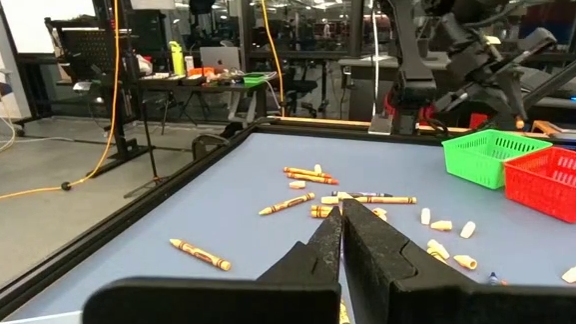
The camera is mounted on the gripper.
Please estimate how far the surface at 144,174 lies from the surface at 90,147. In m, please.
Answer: Straight line: 1.08 metres.
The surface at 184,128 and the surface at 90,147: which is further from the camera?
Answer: The farther one is the surface at 184,128.
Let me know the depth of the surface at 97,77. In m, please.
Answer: 2.22 metres, roughly.
